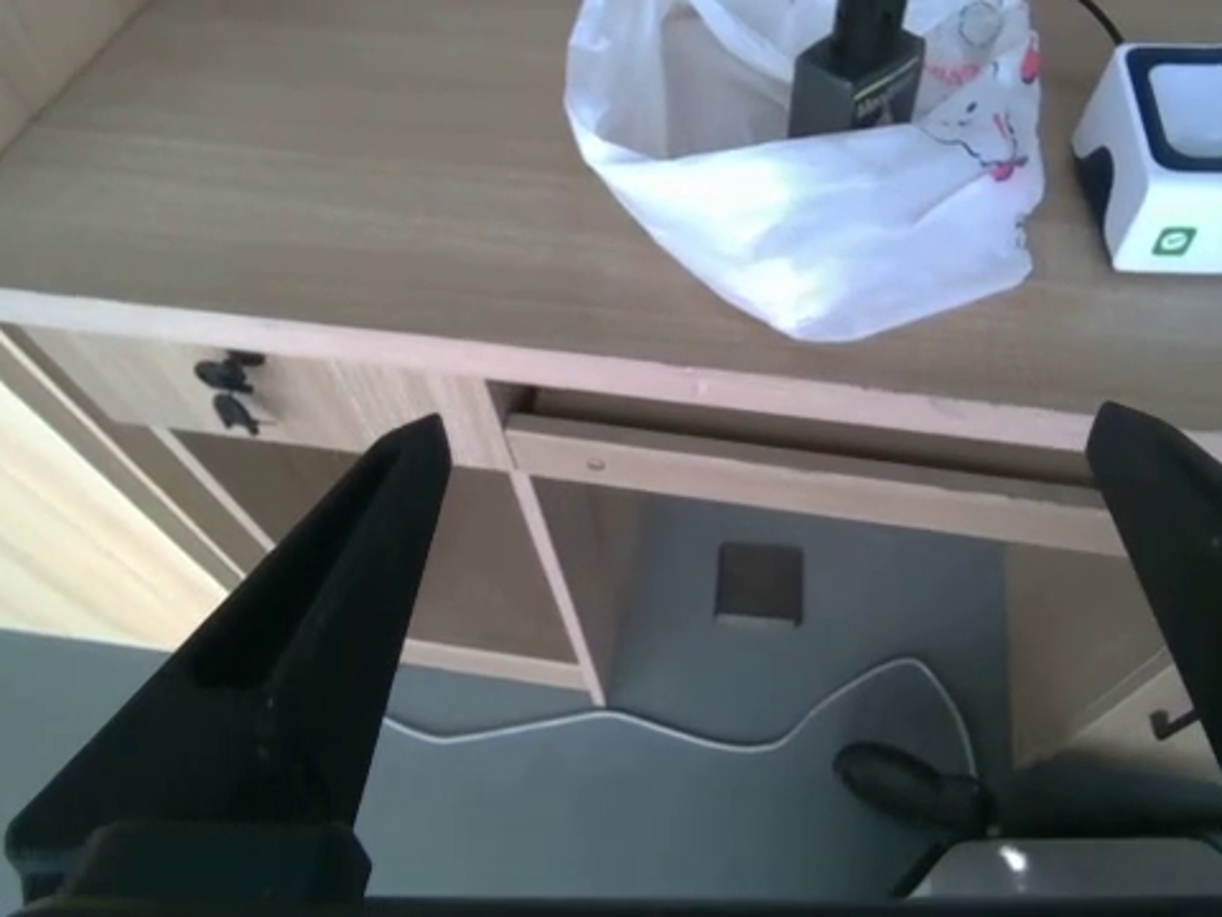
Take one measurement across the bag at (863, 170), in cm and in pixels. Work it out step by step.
Actual size ≈ 22.0 cm
Opposite edges: (594, 170), (1042, 170)
Size in the image = 1042 - 594 = 448 px
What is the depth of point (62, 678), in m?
1.043
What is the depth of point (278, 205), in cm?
47.0
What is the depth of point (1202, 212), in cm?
41.4
